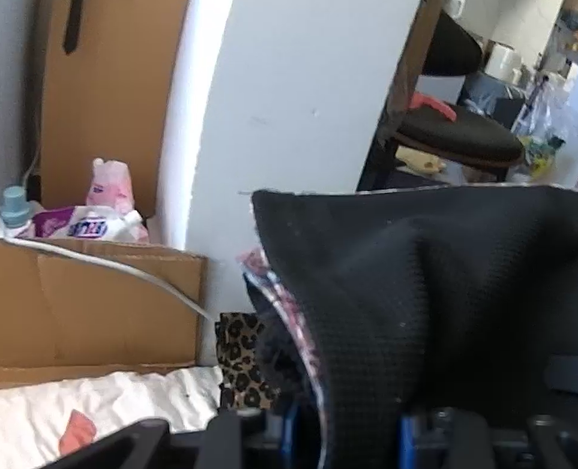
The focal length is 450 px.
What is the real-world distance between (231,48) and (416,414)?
45.5 cm

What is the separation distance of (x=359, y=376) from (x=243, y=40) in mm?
445

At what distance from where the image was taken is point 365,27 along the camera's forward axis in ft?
1.608

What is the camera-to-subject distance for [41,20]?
669 mm

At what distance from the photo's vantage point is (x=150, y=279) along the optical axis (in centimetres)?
56.2

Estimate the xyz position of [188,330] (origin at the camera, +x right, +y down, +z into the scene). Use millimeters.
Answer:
(-155, 141, 649)

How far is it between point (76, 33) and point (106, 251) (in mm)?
386

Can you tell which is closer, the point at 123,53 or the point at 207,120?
the point at 207,120

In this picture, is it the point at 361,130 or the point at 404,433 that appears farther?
the point at 361,130

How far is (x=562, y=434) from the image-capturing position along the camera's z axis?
71 mm

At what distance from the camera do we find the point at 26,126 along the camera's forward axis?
2.482ft

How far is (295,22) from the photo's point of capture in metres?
0.467

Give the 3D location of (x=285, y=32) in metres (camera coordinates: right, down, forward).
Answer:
(-0.010, -0.231, 0.470)

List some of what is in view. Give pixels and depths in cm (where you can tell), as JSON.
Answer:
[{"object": "black garment", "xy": [445, 296]}, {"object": "white pillar", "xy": [301, 14], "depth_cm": 46.3}, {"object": "printed bedsheet", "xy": [19, 422], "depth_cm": 50.5}]

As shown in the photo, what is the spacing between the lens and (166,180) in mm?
739

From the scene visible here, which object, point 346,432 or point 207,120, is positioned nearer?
point 346,432

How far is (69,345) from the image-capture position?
612 mm

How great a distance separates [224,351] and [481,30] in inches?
145.15
